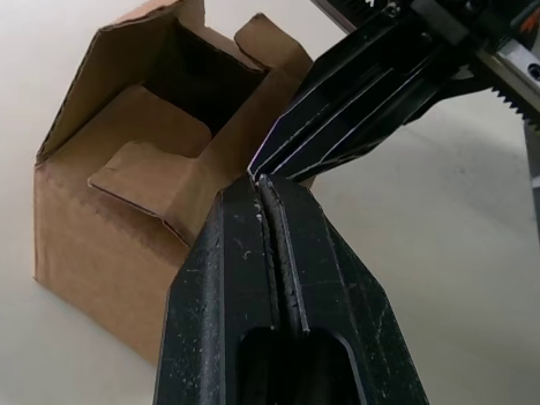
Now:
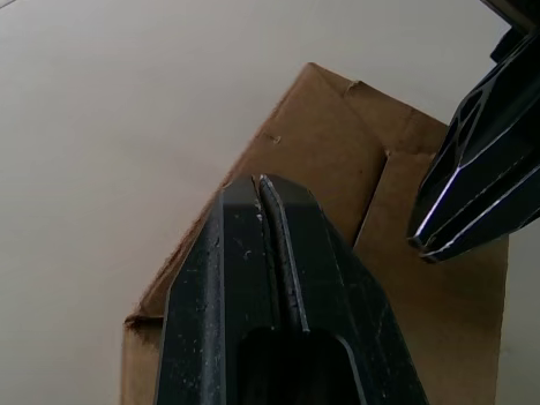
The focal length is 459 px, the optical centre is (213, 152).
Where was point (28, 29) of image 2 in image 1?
out of view
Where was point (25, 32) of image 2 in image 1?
out of view
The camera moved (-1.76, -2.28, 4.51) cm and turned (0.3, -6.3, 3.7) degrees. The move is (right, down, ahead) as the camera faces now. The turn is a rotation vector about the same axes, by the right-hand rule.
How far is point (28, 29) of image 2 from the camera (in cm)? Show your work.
In image 1: out of view, so can't triangulate
Depth ~ 22.5 cm
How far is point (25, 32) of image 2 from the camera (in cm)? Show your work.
In image 1: out of view, so can't triangulate
Depth ~ 22.2 cm
